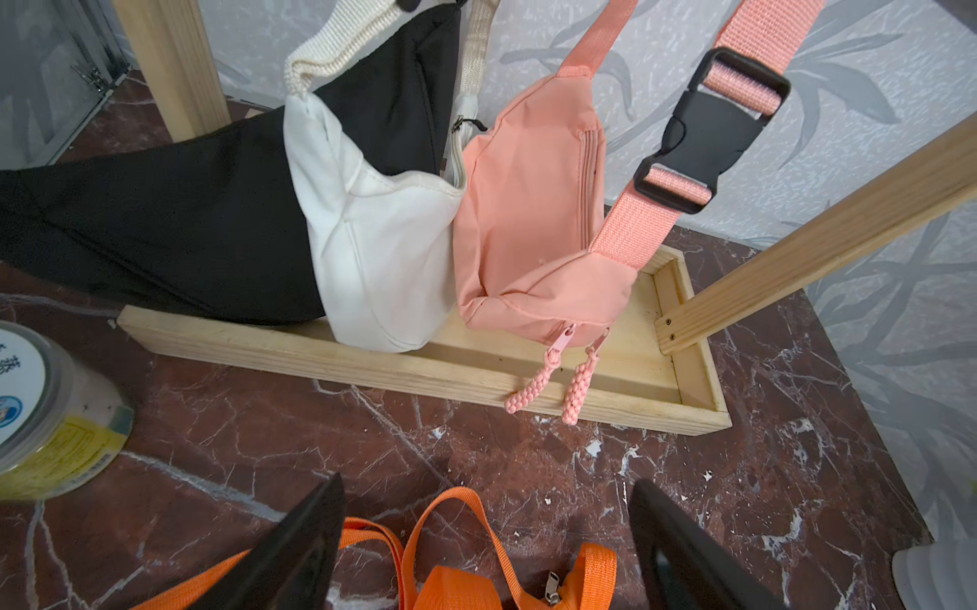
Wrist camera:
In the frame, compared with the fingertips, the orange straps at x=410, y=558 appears lower.
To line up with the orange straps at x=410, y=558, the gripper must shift left.
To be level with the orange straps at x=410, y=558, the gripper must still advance 8.9 centimeters.
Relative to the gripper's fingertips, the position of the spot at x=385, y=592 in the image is lower.
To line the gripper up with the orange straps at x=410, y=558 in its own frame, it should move 5.8 centimeters to the left and 19.3 centimeters down.
